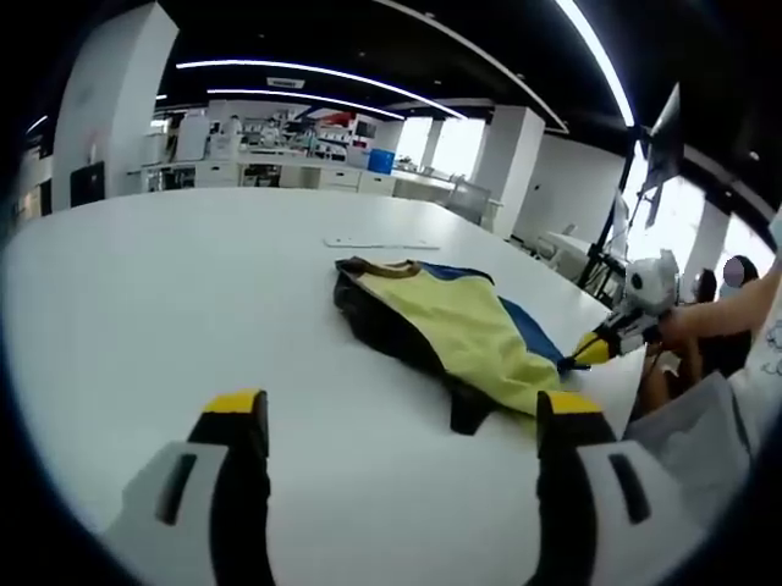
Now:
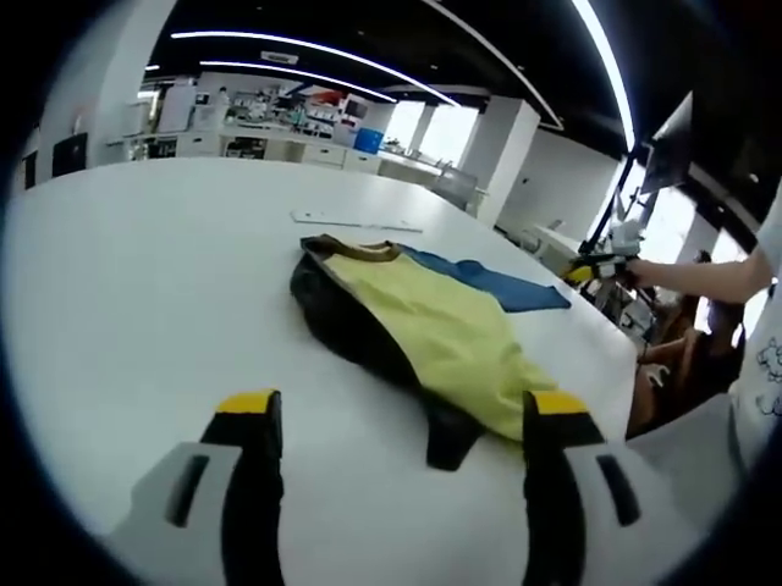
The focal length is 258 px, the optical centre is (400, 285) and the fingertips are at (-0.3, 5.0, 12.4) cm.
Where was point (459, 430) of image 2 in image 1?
[476, 402]
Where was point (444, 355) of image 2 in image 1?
[461, 348]
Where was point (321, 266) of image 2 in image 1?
[357, 283]
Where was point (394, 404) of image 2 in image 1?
[422, 386]
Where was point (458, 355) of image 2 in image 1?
[474, 348]
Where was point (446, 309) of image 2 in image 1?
[461, 312]
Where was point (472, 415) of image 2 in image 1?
[486, 393]
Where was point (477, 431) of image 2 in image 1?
[490, 406]
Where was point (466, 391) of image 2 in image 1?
[481, 375]
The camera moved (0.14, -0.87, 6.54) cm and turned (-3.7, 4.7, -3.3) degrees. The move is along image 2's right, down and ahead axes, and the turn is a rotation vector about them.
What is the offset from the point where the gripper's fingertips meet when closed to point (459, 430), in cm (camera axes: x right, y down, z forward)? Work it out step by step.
Same point in image 1: (476, 402)
Lens distortion: too large to triangulate
Depth by eye: about 17.5 cm
Right of the camera: about 4.6 cm
Down from the camera: about 11.3 cm
Offset = (right, down, depth) - fingertips = (4.6, 11.3, 17.5) - (-0.3, 5.0, 12.4) = (4.9, 6.3, 5.1) cm
Between the fingers? no
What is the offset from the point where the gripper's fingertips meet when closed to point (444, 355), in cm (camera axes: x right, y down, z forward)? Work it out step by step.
Same point in image 1: (461, 348)
Lens distortion: small
With the camera's turn undone = (461, 348) rotated by (3.7, -4.7, 3.3) degrees = (435, 332)
Disparity in y = 332 - 355 = -23 px
Pixels from centre = 332 - 285 = 47 px
Depth = (focal length * move down - pixels from centre * move ahead) / disparity = (258 * (-0.87) - 47 * 6.54) / (-23) = (-224.46 - 307.38) / (-23) = -531.84 / (-23) = 23.1 cm
Right of the camera: about 4.0 cm
Down from the camera: about 6.5 cm
Offset = (right, down, depth) - fingertips = (4.0, 6.5, 23.1) - (-0.3, 5.0, 12.4) = (4.3, 1.5, 10.7) cm
Between the fingers? no
